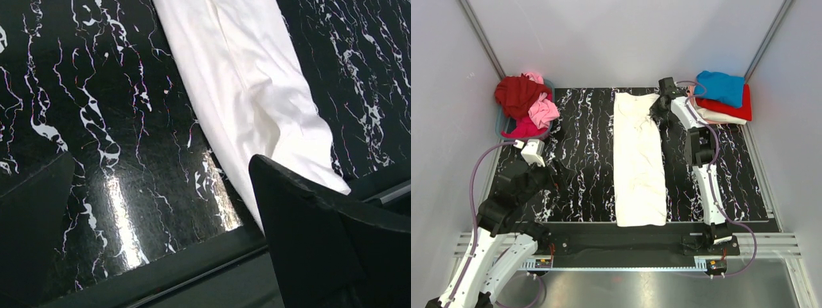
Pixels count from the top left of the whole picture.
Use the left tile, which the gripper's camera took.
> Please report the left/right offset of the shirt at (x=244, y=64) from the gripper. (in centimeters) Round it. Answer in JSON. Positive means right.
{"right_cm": 12}
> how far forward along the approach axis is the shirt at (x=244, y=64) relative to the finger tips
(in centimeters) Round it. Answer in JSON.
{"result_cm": 29}
